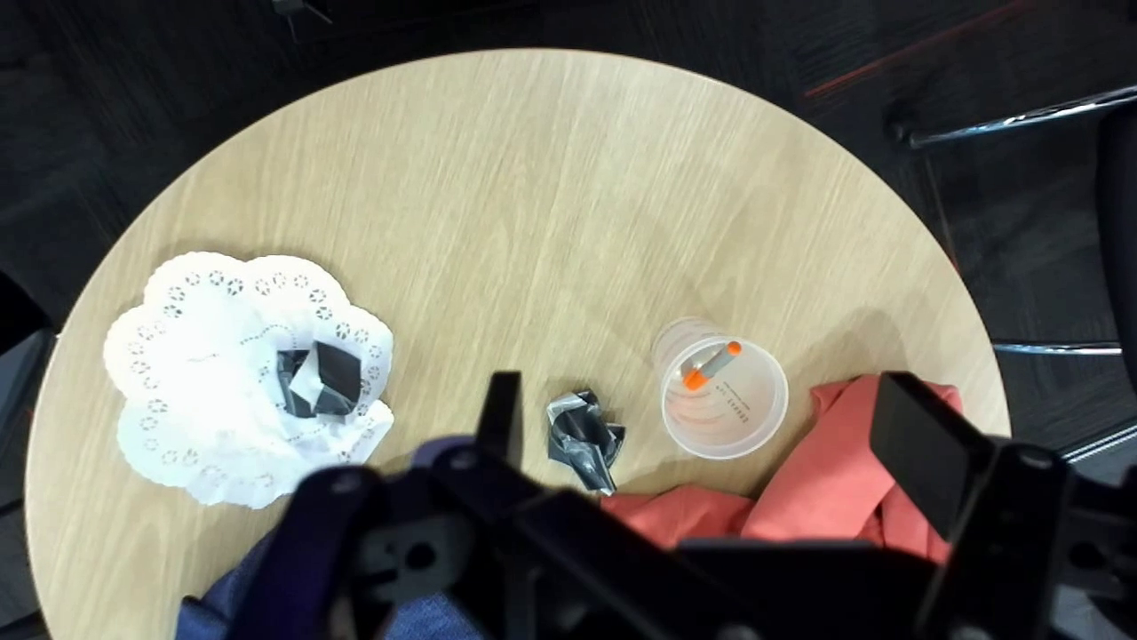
In this photo, with respect to the white doily, does the crumpled black-silver wrapper appear left or right?
right

Is the white doily wider than 6.1 inches across? (Y/N)
Y

